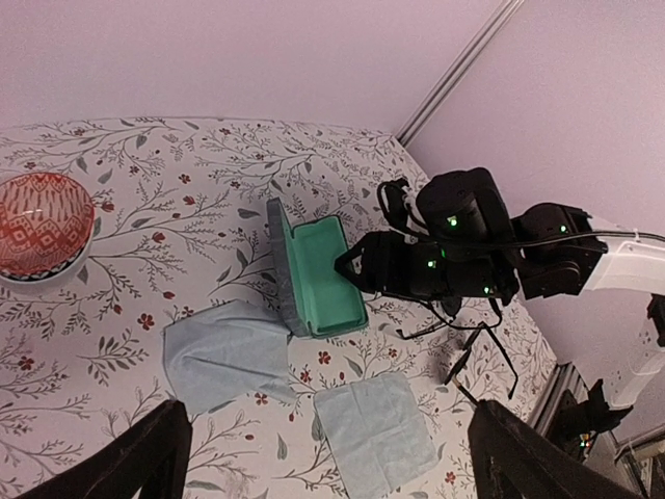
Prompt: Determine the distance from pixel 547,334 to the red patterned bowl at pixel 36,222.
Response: I get 97.1 cm.

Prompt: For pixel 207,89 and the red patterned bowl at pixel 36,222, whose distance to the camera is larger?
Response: That would be pixel 207,89.

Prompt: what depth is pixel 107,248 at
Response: It's roughly 32.8 cm from the lens.

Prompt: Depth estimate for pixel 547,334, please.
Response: I'd estimate 73.3 cm.

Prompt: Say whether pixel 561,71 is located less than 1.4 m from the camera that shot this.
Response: Yes.

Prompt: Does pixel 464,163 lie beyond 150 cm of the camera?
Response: No.

